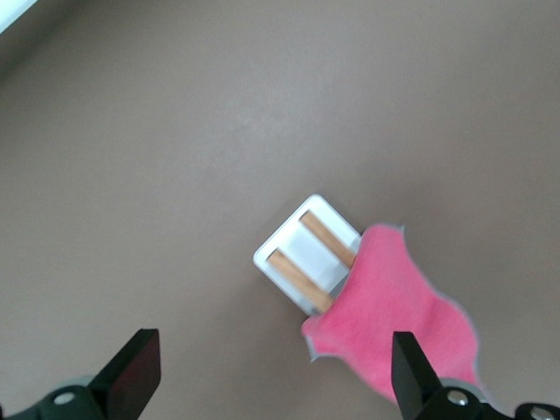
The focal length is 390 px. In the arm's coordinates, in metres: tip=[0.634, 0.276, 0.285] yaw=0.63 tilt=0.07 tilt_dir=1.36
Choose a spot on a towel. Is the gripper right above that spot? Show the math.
Towel: at (402, 312)
Spot straight below the gripper: (281, 234)
Gap right in the image ≈ 0.105 m
Gap up in the image ≈ -0.056 m
Image right, in the arm's axes = (cos(yaw), sin(yaw)) = (cos(0.63), sin(0.63)) = (0.808, 0.589)
Image up, in the arm's axes = (-sin(yaw), cos(yaw)) = (-0.589, 0.808)
Move = gap right × image right + gap up × image up = 0.105 × (0.808, 0.589) + (-0.056) × (-0.589, 0.808) = (0.118, 0.017) m
Goal = tip + move = (0.634, 0.276) + (0.118, 0.017) = (0.752, 0.293) m
Length of the move = √(0.118² + 0.017²) = 0.119 m
Lined up (within 0.02 m)? 0.119 ≥ 0.02, so no
